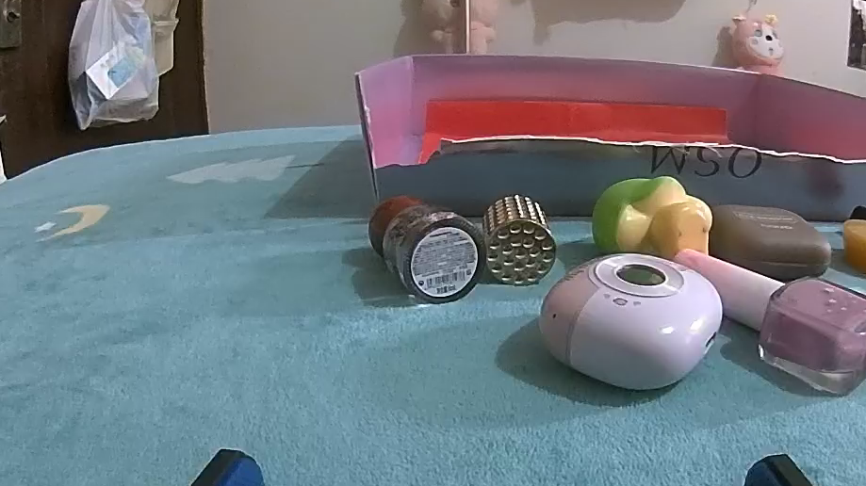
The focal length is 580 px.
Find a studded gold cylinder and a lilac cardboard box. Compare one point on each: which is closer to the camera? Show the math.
Studded gold cylinder: at (517, 239), depth ≈ 20.2 cm
Lilac cardboard box: at (779, 167), depth ≈ 26.0 cm
Depths: 20.2 < 26.0
Closer to the camera: studded gold cylinder
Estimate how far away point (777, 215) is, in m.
0.231
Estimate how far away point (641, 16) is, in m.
1.296
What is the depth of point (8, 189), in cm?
39.1
